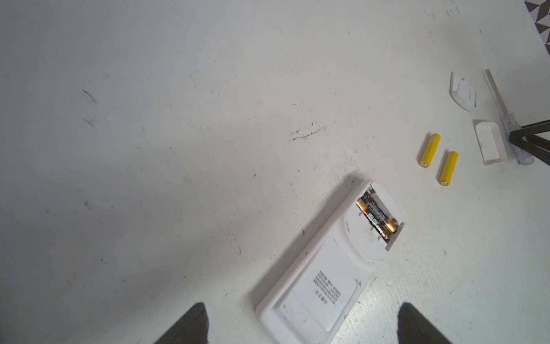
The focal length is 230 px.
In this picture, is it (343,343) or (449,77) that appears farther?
(449,77)

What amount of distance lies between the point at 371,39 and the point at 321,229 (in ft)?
0.726

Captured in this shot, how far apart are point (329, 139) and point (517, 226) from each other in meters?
0.290

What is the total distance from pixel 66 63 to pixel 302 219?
190 mm

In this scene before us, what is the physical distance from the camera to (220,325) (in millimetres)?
154

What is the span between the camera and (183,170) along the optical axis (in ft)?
0.567

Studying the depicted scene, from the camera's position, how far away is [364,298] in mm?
188

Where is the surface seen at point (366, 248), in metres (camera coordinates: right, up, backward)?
(0.076, -0.059, -0.180)

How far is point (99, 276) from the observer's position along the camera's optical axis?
0.475 feet

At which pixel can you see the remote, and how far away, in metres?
[319,279], 0.165 metres

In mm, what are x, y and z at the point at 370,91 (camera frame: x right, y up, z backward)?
(107, 83, -248)

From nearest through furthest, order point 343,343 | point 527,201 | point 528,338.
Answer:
point 343,343 < point 528,338 < point 527,201

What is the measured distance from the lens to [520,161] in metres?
0.305

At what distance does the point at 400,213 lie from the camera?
0.201m

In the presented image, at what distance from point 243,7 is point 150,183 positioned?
0.557ft

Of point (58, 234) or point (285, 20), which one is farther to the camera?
point (285, 20)

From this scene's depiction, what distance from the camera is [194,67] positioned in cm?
19.5

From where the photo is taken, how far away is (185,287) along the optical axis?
15.5 cm
